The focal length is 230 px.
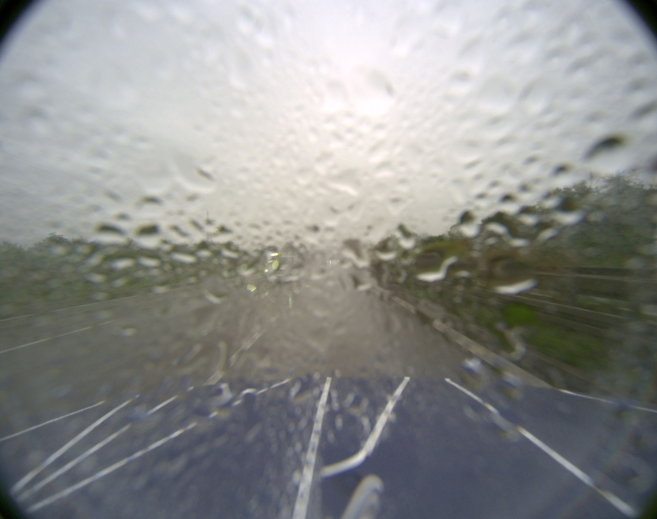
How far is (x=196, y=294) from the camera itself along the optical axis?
1234cm

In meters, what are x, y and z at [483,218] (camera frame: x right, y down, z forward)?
(31.86, -9.05, 47.82)

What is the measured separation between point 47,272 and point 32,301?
5351 millimetres

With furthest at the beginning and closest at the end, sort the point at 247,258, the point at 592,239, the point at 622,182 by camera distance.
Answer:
the point at 247,258
the point at 622,182
the point at 592,239

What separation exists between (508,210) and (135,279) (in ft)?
180

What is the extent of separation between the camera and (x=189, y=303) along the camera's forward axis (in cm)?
897

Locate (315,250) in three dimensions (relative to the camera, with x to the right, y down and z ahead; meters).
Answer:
(-0.70, -0.59, 11.54)

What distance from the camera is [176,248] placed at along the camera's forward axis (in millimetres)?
75698

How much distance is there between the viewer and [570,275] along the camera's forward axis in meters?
4.76

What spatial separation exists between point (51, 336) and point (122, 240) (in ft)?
318

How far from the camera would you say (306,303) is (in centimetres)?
854

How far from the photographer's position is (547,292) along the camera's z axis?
3.65 metres

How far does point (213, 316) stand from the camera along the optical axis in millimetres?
7078

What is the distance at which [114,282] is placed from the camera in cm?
1765

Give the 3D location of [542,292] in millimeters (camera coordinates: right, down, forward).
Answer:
(3519, 495, 3822)

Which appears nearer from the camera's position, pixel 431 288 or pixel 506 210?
pixel 431 288

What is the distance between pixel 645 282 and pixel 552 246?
109ft

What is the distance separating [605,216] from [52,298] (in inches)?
1891

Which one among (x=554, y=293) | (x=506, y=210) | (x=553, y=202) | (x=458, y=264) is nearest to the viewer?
(x=554, y=293)

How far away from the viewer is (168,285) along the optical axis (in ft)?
63.2

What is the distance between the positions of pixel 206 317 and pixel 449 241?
63989mm

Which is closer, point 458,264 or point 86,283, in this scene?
point 458,264

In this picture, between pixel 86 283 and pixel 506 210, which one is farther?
pixel 506 210
